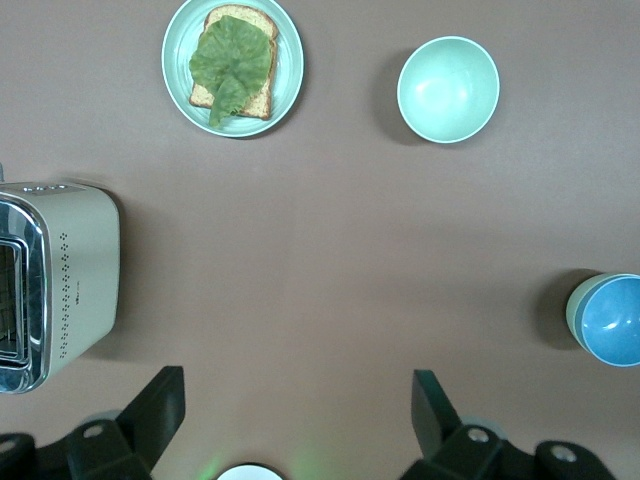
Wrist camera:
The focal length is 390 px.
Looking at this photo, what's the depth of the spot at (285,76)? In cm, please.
Approximately 55.5 centimetres
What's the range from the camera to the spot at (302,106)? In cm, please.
Approximately 57.2 centimetres
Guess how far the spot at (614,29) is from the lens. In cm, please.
Approximately 54.3 centimetres
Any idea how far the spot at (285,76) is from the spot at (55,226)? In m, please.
Approximately 0.357 metres
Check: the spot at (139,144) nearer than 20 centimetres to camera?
Nope
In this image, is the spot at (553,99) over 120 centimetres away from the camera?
Nope
